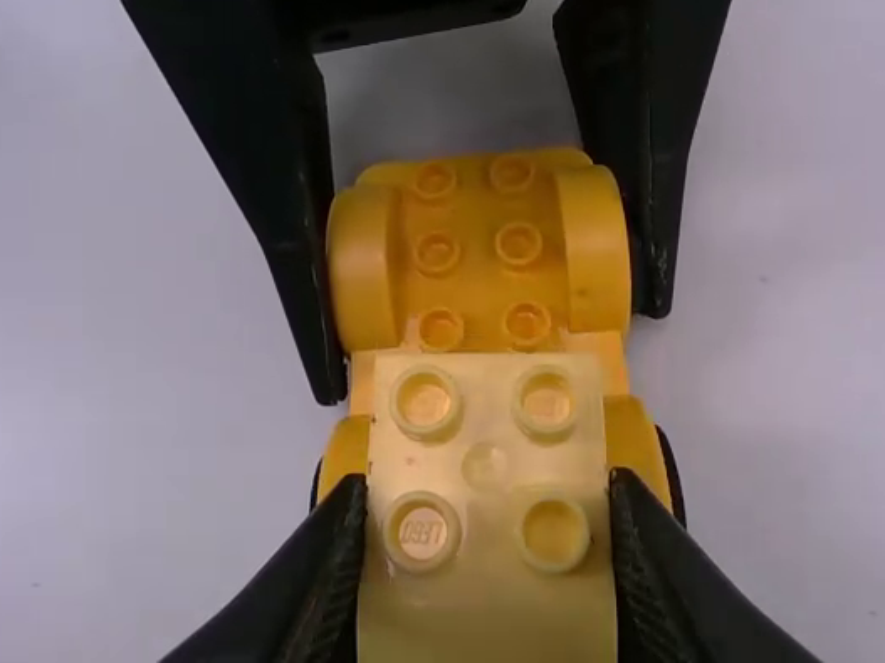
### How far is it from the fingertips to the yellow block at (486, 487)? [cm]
1.0 centimetres

